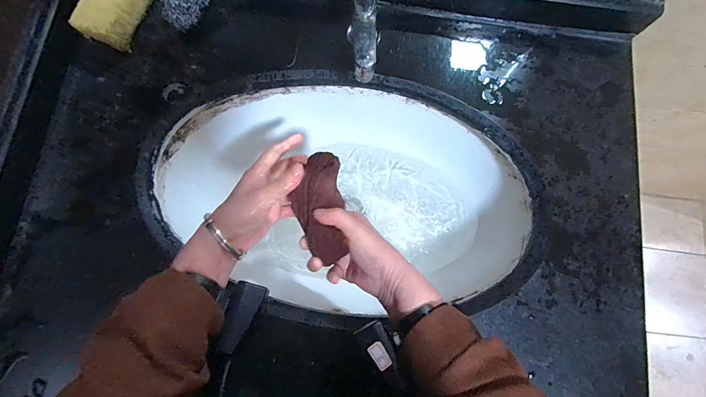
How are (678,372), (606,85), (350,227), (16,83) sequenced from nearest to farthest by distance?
(350,227), (16,83), (606,85), (678,372)

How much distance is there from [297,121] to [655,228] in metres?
1.166

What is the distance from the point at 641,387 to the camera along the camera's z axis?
388 mm

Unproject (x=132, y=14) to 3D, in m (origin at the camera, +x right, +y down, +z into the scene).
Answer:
(-0.292, -0.244, 0.441)

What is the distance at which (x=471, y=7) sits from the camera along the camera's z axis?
17.75 inches

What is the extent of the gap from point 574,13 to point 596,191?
24.4 centimetres

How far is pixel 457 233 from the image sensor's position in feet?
1.777

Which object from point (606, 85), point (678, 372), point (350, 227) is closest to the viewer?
point (350, 227)

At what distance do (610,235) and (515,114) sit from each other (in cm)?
19.4

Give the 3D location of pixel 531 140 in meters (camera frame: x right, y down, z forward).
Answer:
(0.240, -0.078, 0.447)

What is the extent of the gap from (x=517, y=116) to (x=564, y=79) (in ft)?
0.289

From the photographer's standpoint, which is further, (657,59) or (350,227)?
(657,59)

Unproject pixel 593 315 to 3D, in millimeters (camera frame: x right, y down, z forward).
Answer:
(289, 141, 401)

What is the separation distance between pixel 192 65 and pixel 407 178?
1.213ft

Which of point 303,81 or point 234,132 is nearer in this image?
point 303,81

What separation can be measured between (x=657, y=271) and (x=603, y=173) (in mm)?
878

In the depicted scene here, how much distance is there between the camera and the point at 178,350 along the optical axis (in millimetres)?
295

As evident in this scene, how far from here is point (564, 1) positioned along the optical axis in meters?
0.440

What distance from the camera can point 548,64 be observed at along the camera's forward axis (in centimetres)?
46.3

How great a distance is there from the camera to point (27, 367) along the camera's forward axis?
411mm

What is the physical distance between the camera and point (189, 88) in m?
0.457

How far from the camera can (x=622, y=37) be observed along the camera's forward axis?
1.521ft

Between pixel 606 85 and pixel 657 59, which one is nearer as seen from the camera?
pixel 606 85
